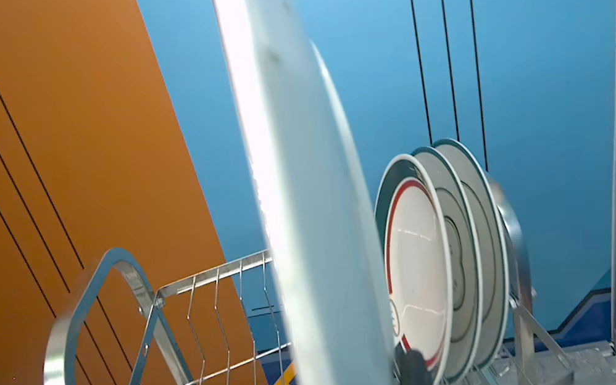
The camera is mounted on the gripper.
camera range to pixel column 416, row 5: 18 inches.
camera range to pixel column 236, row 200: 24 inches.
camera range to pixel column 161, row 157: 24 inches.
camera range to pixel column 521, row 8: 18 inches.
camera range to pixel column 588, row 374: 23 inches.
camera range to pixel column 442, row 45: 19 inches.
